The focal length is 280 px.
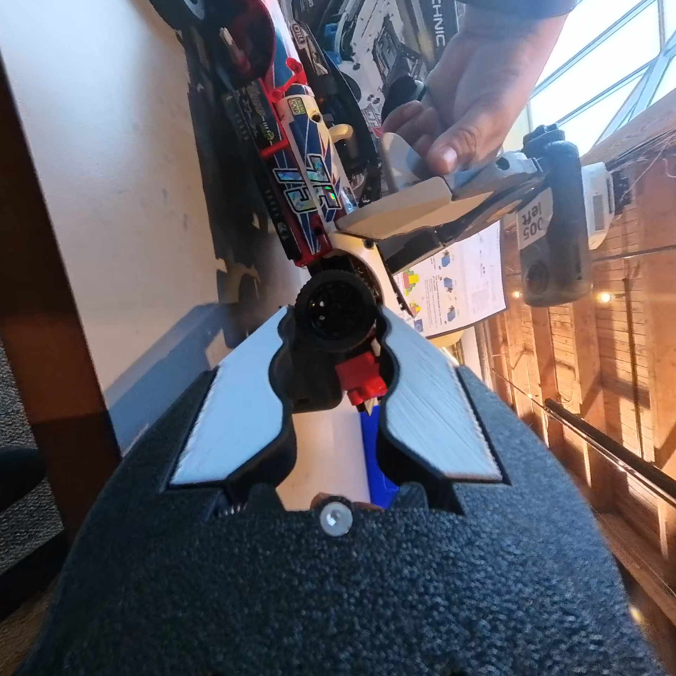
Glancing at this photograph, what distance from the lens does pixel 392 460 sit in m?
0.07

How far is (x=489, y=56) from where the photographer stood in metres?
0.18

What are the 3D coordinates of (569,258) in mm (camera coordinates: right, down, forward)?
(155, -53, 190)

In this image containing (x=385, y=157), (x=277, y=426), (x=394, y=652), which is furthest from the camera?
(x=385, y=157)

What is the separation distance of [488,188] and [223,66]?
0.596ft

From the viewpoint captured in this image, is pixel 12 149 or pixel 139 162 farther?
pixel 139 162

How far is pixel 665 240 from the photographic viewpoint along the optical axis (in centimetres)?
270.7

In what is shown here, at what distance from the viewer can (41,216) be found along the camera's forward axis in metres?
0.08

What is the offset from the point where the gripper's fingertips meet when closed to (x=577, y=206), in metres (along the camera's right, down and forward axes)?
(0.159, -0.073, 0.035)

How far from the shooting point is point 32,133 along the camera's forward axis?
80 millimetres

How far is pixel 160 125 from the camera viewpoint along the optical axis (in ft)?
0.43

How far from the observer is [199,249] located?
0.469ft

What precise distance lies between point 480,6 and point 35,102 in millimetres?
233

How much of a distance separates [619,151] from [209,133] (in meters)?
3.74

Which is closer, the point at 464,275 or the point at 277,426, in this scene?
the point at 277,426

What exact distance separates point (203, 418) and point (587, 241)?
248 mm

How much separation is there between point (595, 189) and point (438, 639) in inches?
143.74

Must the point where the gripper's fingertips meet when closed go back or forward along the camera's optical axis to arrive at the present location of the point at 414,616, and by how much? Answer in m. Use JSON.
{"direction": "back", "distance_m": 0.112}

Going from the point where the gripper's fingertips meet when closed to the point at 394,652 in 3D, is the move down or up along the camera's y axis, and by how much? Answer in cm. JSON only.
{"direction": "down", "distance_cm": 5.6}

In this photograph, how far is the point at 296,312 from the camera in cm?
14.4

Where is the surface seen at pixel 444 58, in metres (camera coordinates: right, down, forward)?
(0.074, -0.194, 0.197)

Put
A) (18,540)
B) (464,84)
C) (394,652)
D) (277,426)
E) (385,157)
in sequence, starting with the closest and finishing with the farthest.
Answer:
(394,652) < (277,426) < (385,157) < (464,84) < (18,540)

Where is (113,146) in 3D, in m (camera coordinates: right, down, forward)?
(-0.083, -0.070, 0.104)

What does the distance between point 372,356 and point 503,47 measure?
20.4 cm

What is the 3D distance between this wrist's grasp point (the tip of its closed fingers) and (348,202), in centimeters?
6.7

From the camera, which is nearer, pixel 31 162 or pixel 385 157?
pixel 31 162

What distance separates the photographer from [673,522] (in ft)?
9.92
